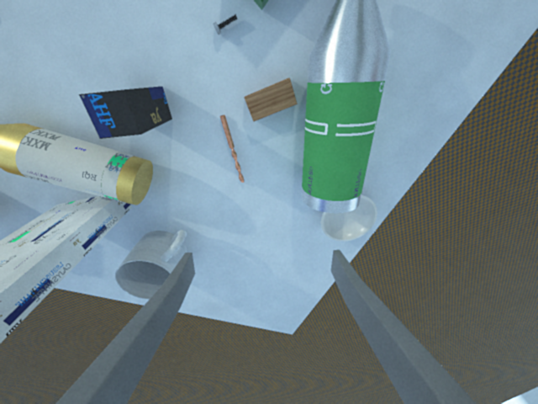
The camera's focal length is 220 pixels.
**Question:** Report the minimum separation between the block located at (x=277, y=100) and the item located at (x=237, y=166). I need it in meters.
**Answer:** 0.028

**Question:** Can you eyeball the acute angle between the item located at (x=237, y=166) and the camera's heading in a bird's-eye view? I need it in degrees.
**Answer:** 8

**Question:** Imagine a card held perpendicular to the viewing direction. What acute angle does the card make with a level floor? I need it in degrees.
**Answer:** 30

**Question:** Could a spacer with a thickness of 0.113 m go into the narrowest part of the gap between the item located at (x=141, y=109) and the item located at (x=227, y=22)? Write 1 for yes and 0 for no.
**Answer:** 0

